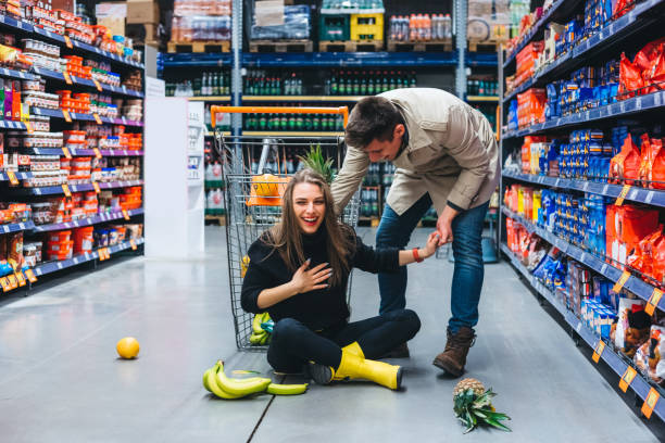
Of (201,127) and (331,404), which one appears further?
(201,127)

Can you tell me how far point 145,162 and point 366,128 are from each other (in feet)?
15.3

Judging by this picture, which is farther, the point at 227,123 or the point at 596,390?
the point at 227,123

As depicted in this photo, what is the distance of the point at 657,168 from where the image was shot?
2715mm

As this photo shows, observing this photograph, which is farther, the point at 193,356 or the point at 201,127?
the point at 201,127

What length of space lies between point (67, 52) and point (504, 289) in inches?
170

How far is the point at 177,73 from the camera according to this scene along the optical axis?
11336 millimetres

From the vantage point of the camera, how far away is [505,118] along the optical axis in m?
7.26

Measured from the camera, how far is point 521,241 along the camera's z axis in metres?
5.79

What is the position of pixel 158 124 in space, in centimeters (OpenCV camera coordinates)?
(-166, -93, 685)

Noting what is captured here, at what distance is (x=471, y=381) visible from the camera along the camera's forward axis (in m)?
2.57

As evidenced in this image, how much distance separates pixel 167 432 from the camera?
242 cm

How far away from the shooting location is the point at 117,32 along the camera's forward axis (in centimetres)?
985

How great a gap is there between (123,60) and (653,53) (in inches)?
203

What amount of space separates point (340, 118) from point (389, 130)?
8082 millimetres

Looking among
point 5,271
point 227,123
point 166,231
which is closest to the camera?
point 5,271

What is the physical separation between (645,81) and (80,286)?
13.7ft

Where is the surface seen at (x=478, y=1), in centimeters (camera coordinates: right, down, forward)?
(201, -302, 988)

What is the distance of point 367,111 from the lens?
263cm

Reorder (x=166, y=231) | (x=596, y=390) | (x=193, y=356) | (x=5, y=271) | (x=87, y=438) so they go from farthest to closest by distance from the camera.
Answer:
1. (x=166, y=231)
2. (x=5, y=271)
3. (x=193, y=356)
4. (x=596, y=390)
5. (x=87, y=438)

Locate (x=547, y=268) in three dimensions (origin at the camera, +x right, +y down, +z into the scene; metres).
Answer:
(1.33, 0.29, 4.47)

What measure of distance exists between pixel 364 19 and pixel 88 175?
544cm

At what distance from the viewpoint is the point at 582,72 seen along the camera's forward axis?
3955mm
